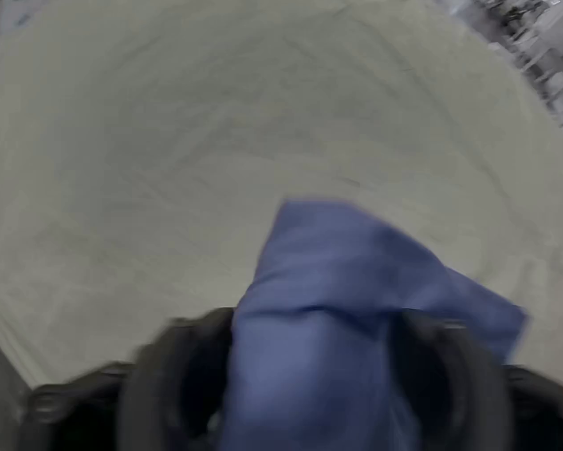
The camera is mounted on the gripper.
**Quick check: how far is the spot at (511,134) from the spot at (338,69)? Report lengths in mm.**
Approximately 346 millimeters.

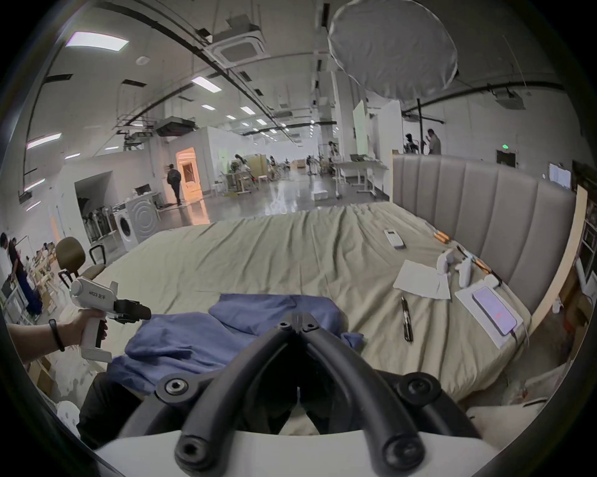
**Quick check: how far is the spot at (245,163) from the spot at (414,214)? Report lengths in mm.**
Approximately 6693 millimeters.

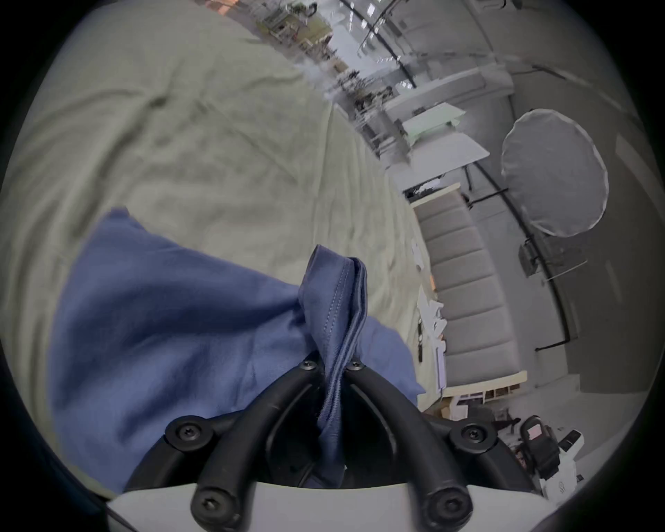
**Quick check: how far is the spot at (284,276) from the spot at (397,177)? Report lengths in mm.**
Approximately 3334 millimeters.

